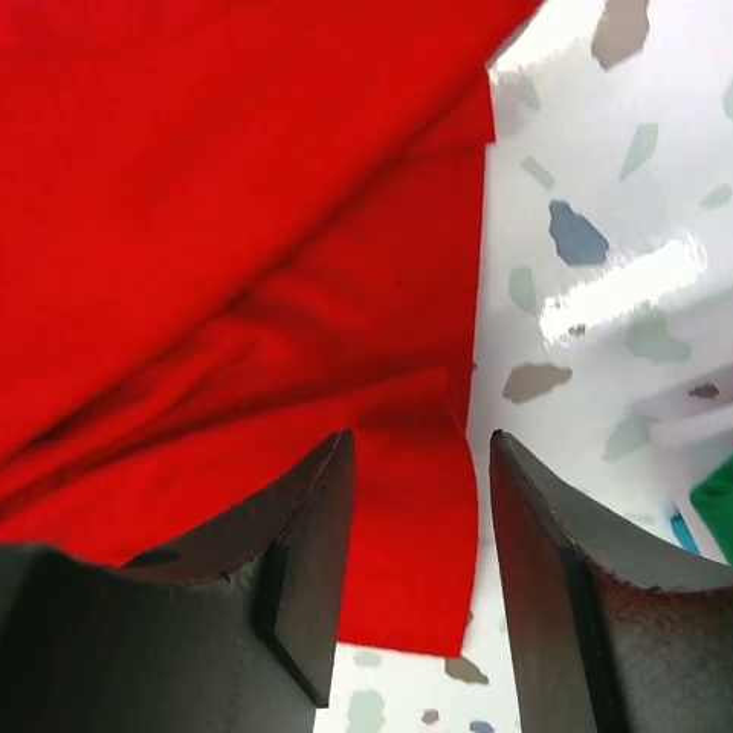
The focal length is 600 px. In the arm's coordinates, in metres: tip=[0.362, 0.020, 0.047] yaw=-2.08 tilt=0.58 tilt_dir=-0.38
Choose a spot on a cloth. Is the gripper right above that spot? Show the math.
Cloth: at (205, 206)
Spot straight below the gripper: (430, 404)
Gap right in the picture: about -0.059 m
Gap up in the picture: about 0.058 m
Picture right, in the arm's axes = (cos(yaw), sin(yaw)) = (cos(-2.08), sin(-2.08)) = (-0.487, -0.873)
Picture up, in the arm's axes = (-sin(yaw), cos(yaw)) = (0.873, -0.487)
Move = gap right * picture right + gap up * picture up = -0.059 * (-0.487, -0.873) + 0.058 * (0.873, -0.487) = (0.079, 0.023) m
New position = tip + move = (0.362, 0.020) + (0.079, 0.023) = (0.441, 0.043) m
Length of the move = sqrt(0.079^2 + 0.023^2) = 0.082 m
Lined up (within 0.02 m)? 0.082 >= 0.02, so no
